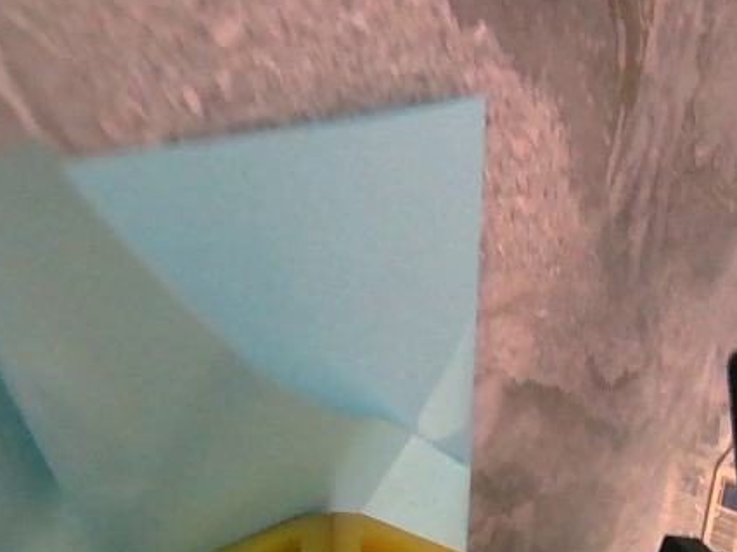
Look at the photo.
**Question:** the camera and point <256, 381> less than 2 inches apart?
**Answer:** Nope.

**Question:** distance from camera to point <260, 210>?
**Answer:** Around 3.0 inches.

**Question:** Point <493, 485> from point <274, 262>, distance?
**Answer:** Around 3.1 inches.

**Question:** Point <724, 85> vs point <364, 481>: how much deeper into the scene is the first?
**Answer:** Around 4.0 inches.

